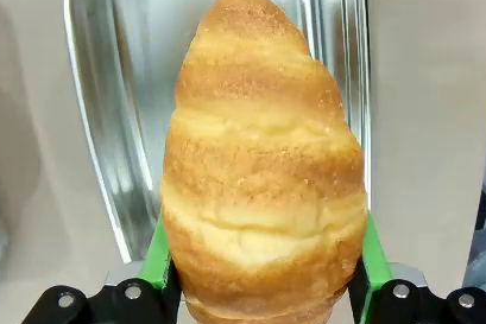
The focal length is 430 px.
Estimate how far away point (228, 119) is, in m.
0.106
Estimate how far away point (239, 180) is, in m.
0.101
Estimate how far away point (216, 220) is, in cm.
10.1
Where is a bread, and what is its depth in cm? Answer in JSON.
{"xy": [264, 197], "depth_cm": 10.0}
